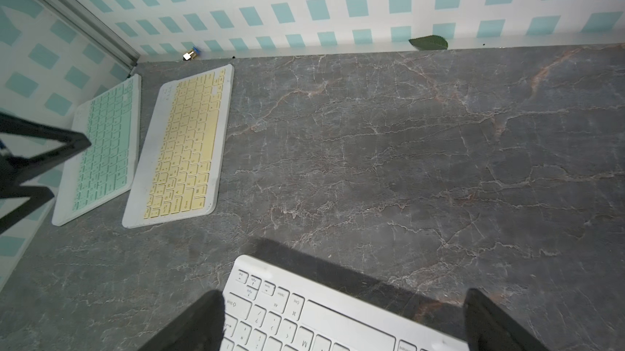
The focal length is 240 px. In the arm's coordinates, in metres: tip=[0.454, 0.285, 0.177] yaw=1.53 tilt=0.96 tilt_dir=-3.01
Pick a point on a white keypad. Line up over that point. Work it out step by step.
White keypad: pixel (321, 343)
Where the gripper would land: (382, 308)
Error right in the image ≈ -0.053 m
Error up in the image ≈ -0.025 m
Image right, in the arm's axes = (cos(yaw), sin(yaw)) = (cos(1.53), sin(1.53)) = (0.041, 0.999)
Image up, in the arm's axes = (-sin(yaw), cos(yaw)) = (-0.999, 0.041)
Move = error right × image right + error up × image up = -0.053 × (0.041, 0.999) + (-0.025) × (-0.999, 0.041) = (0.023, -0.054) m
Goal = tip + move = (0.454, 0.285) + (0.023, -0.054) = (0.477, 0.231) m
Length of the move = √(0.023² + (-0.054)²) = 0.059 m
Lined up to begin with (within 0.02 m)? 0.059 ≥ 0.02, so no
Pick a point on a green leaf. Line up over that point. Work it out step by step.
Green leaf: pixel (427, 43)
Where the gripper would land: (382, 308)
Error right in the image ≈ 0.087 m
Error up in the image ≈ 0.331 m
Image right, in the arm's axes = (cos(yaw), sin(yaw)) = (cos(1.53), sin(1.53)) = (0.041, 0.999)
Image up, in the arm's axes = (-sin(yaw), cos(yaw)) = (-0.999, 0.041)
Move = error right × image right + error up × image up = 0.087 × (0.041, 0.999) + 0.331 × (-0.999, 0.041) = (-0.327, 0.100) m
Goal = tip + move = (0.454, 0.285) + (-0.327, 0.100) = (0.127, 0.385) m
Length of the move = √((-0.327)² + 0.100²) = 0.342 m
Lined up to begin with (within 0.02 m)? 0.342 ≥ 0.02, so no
